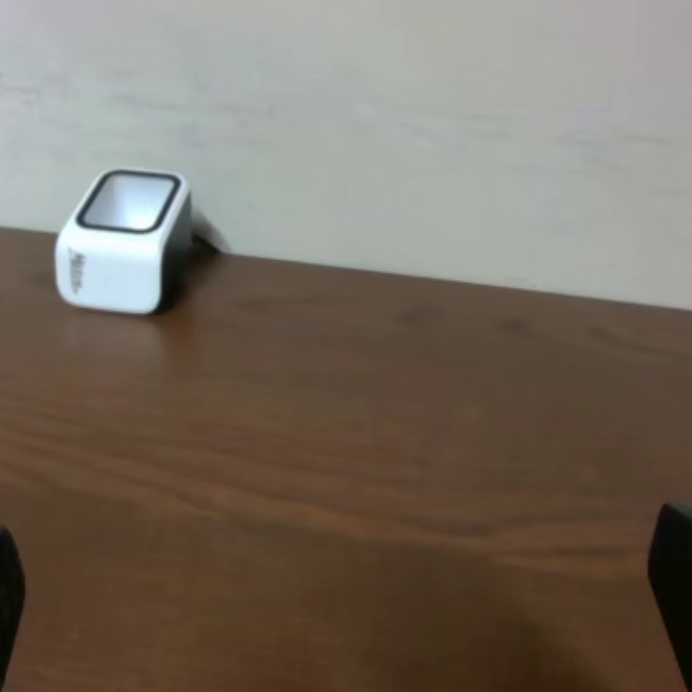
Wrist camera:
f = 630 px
To get my fingers lined up with the small white scanner at (125, 237), which way and how far do I move sideways?
[A] right 15.5cm [B] left 15.5cm
[B] left 15.5cm
In gripper-forward terms, how far away is the small white scanner at (125, 237) from the tips?
[A] 13.7cm [B] 39.9cm [C] 23.3cm
[B] 39.9cm
